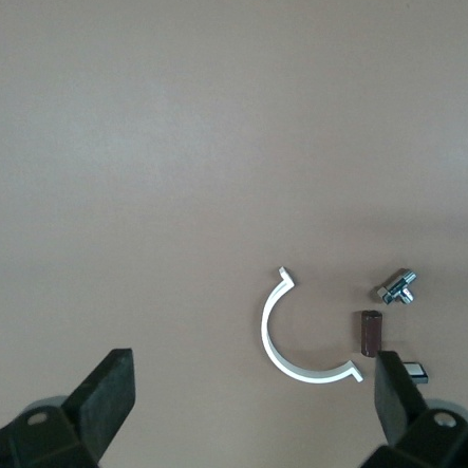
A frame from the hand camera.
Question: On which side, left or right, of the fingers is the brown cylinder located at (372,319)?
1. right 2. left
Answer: 1

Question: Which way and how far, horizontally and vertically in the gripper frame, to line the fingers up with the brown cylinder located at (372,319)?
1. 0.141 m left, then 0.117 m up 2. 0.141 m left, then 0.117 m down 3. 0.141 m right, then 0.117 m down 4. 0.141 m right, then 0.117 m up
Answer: 3

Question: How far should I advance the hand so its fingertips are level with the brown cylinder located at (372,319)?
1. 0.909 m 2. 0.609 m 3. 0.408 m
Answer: 3

